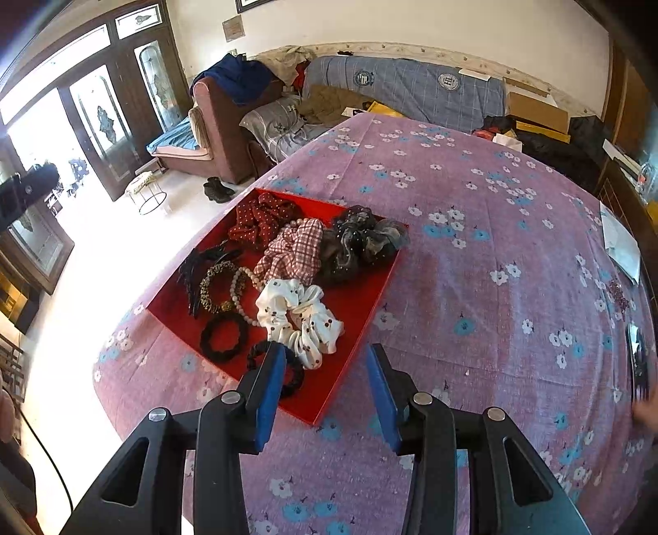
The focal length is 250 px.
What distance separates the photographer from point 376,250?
244 mm

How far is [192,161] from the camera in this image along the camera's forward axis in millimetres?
1860

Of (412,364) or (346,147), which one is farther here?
(346,147)

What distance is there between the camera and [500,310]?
24.0 centimetres

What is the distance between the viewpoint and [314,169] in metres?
0.426

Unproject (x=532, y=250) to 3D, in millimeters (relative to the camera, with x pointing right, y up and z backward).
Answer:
(313, 51, -283)

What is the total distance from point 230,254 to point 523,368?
37.0 centimetres

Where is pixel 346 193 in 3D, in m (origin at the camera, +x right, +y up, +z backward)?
(0.034, 0.141, -0.377)

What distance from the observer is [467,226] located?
31.8 centimetres

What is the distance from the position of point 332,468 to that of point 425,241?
0.280 metres

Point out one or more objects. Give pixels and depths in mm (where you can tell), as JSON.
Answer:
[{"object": "purple floral cloth", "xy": [473, 268], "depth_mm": 277}, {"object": "pearl string", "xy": [239, 292]}, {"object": "red tray", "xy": [354, 313], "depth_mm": 256}]

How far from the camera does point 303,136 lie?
131.3cm

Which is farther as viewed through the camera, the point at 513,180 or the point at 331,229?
the point at 513,180

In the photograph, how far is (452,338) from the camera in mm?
231

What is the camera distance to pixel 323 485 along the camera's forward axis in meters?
0.165

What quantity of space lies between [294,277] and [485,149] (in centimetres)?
57.2

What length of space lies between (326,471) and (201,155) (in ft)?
6.997
